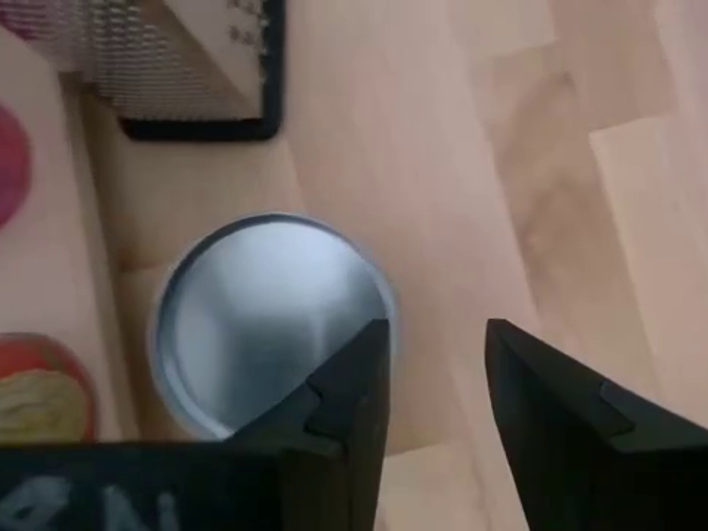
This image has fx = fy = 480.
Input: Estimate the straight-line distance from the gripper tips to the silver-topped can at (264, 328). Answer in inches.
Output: 2.0 in
